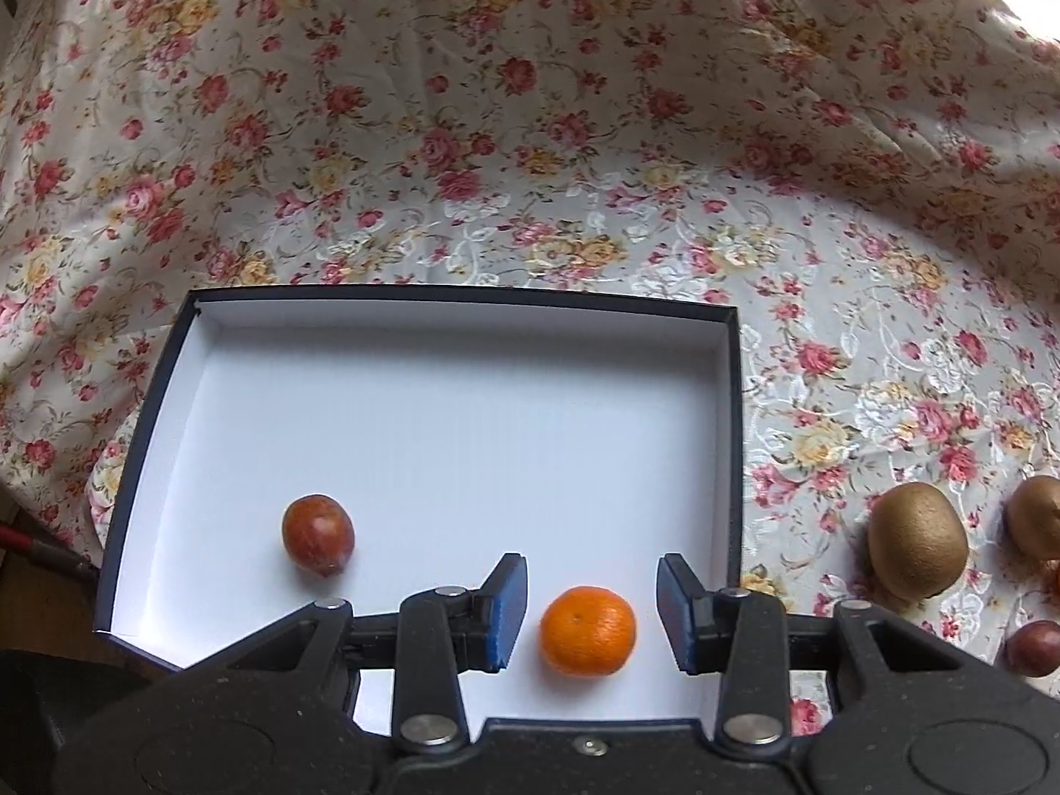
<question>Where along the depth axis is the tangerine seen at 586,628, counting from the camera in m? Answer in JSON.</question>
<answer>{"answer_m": 0.211}</answer>
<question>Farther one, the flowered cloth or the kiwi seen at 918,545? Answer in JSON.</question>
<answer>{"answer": "flowered cloth"}</answer>
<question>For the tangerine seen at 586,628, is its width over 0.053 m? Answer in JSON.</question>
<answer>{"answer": false}</answer>
